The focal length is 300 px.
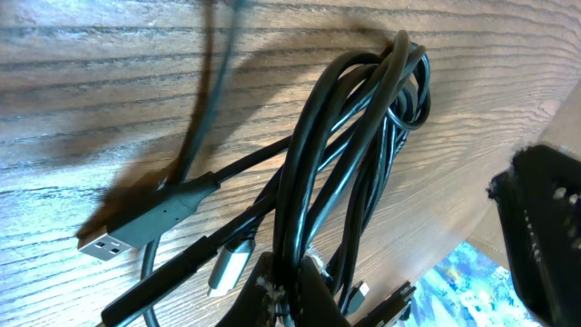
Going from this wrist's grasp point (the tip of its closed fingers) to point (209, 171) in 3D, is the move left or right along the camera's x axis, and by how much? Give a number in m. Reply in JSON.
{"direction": "left", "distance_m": 0.032}

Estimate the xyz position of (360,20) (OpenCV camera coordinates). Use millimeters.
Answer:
(30, -62, 127)

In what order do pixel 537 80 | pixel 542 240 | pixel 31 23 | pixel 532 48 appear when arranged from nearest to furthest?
pixel 31 23 → pixel 542 240 → pixel 532 48 → pixel 537 80

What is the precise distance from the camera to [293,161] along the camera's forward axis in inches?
3.34

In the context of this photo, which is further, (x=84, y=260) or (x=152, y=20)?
(x=84, y=260)

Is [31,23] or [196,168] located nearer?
[31,23]

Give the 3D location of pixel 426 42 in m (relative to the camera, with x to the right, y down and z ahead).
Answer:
(0.078, -0.070, 0.169)

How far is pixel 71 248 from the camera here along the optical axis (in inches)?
3.82

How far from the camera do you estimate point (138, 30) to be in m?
0.077

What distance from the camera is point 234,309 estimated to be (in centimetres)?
6.0

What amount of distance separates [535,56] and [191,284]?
41.0 cm

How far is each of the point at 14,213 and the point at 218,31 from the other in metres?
0.078

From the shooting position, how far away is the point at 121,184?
9.7 cm

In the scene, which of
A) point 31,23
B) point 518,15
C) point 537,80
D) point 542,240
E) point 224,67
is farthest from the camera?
point 537,80

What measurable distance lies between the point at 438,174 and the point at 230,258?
29.0cm

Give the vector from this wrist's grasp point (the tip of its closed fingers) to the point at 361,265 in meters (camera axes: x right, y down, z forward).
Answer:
(0.077, 0.076, 0.223)

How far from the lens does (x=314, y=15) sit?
0.361 feet

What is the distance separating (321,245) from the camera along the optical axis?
225 mm

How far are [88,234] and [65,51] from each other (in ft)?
0.197

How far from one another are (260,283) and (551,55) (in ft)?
1.572

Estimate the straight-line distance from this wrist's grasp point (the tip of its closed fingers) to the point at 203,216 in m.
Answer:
0.051

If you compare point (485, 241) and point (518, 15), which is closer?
point (518, 15)

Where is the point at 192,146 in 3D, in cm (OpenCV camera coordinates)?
(-3.6, -0.6, 10.6)

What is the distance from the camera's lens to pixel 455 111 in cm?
25.6

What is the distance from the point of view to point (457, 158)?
0.341 meters

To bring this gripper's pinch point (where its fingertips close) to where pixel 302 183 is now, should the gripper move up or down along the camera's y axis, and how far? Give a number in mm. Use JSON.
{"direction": "up", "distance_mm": 28}

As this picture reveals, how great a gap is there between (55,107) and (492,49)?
0.287m
